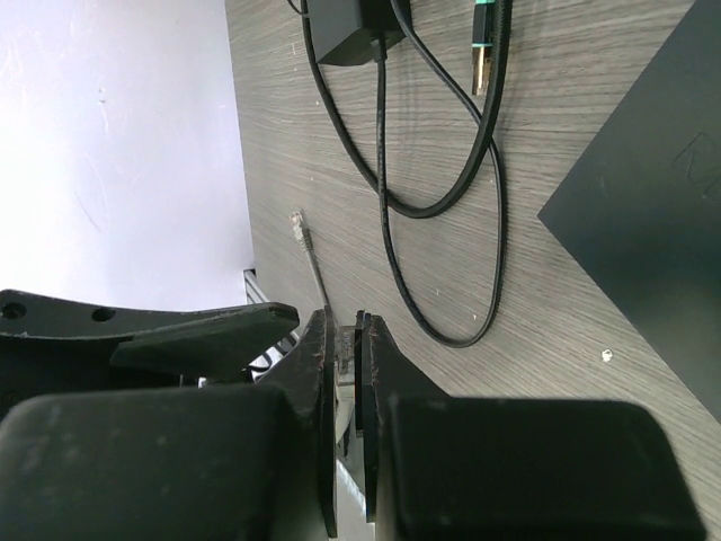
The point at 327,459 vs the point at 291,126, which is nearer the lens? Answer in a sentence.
That would be the point at 327,459.
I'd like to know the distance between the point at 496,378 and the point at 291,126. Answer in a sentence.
It's about 32.4 cm.
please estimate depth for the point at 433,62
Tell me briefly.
About 21.3 cm from the camera.
